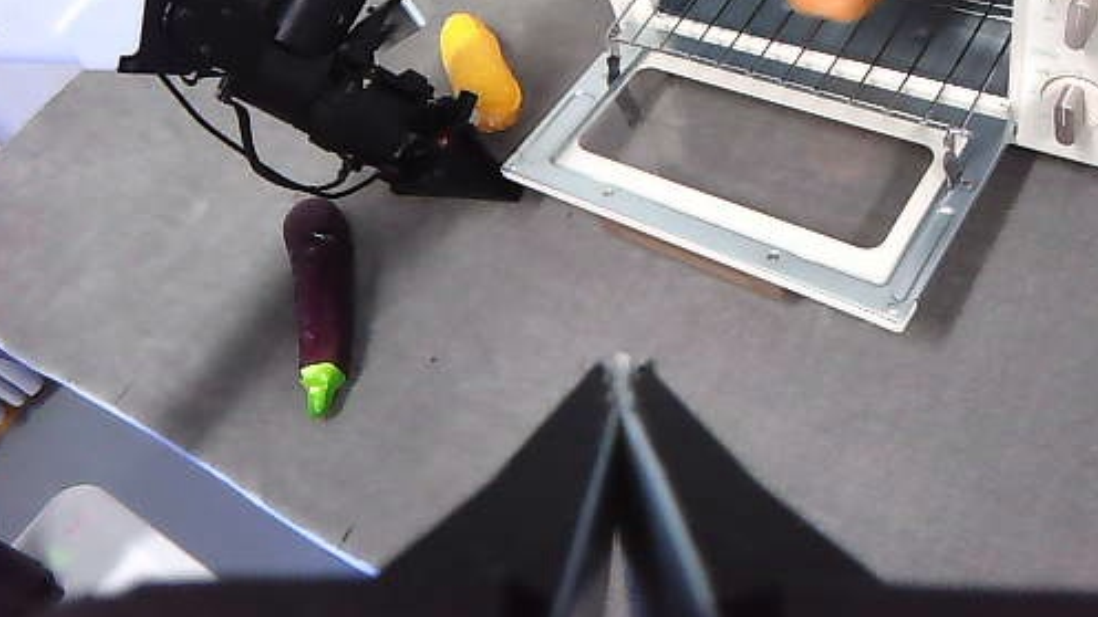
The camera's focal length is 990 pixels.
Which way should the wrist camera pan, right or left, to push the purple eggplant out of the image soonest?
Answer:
right
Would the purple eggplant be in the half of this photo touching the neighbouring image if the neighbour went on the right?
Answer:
no
